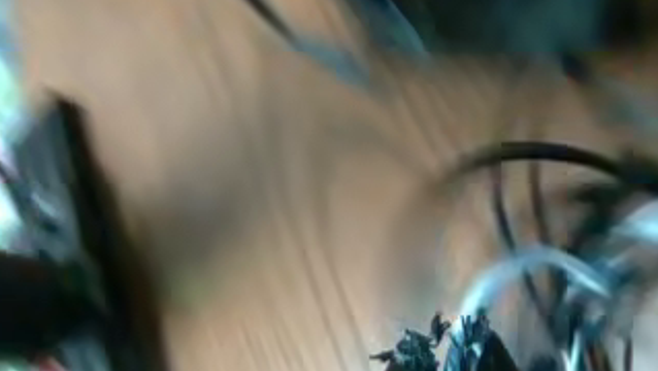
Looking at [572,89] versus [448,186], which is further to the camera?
[448,186]

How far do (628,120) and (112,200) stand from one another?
356 millimetres

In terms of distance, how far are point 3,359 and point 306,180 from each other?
0.629ft

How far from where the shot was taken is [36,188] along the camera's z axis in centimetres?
50.4

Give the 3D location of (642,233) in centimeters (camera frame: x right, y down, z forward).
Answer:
(11.8, 1.9, 23.9)

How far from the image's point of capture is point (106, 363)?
15.19 inches

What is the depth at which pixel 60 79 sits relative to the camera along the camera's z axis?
1.984 feet

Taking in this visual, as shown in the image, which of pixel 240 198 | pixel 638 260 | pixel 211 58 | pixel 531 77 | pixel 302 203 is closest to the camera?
pixel 638 260

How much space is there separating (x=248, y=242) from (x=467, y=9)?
23.0cm

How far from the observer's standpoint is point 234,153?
41.7cm

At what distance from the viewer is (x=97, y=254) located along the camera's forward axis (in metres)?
0.45

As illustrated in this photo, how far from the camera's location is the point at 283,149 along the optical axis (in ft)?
1.27

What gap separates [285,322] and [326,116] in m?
0.11

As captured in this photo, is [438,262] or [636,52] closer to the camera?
[636,52]

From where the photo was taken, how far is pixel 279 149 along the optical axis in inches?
15.39

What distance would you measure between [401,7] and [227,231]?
243 mm

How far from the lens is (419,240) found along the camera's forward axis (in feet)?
1.01

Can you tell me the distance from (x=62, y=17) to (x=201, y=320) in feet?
1.25

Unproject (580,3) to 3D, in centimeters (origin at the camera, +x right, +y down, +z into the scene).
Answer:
(7.2, -5.2, 18.1)

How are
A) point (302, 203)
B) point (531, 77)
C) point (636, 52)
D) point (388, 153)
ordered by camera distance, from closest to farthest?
point (636, 52)
point (531, 77)
point (388, 153)
point (302, 203)

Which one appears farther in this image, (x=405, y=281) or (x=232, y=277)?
(x=232, y=277)

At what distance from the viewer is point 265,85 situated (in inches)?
16.47

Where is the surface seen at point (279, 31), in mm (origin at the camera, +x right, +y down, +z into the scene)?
(-30, -97, 426)
